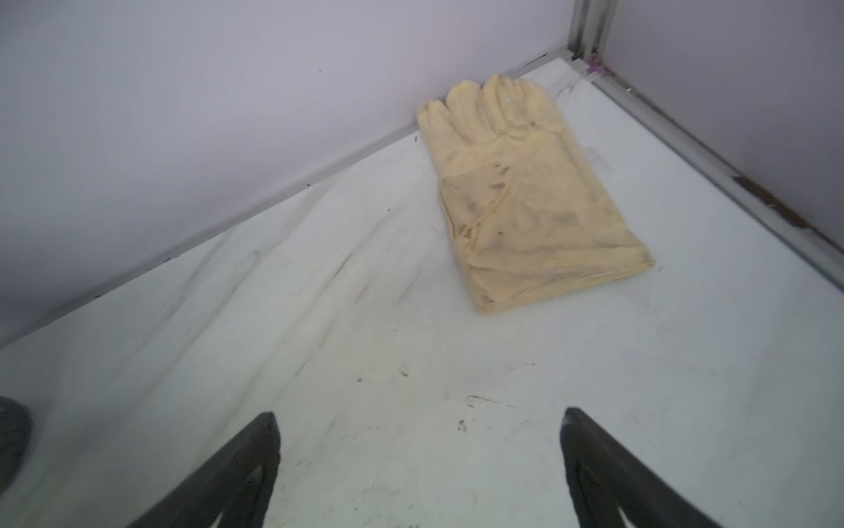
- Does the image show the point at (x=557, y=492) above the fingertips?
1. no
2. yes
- 1.
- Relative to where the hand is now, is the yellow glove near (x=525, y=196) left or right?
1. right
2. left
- 1.
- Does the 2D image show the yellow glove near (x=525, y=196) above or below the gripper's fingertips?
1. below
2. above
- 2.
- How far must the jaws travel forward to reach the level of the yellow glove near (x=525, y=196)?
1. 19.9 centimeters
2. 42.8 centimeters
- 1.
